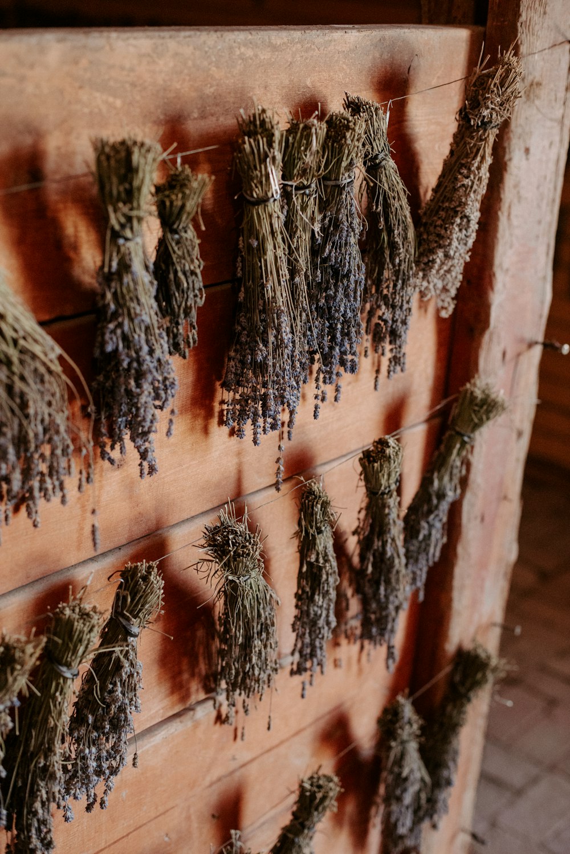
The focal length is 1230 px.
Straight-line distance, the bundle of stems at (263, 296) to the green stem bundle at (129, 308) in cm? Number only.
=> 14.6
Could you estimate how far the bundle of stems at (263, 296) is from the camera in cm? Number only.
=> 108.5
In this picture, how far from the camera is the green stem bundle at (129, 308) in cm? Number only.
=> 98.7
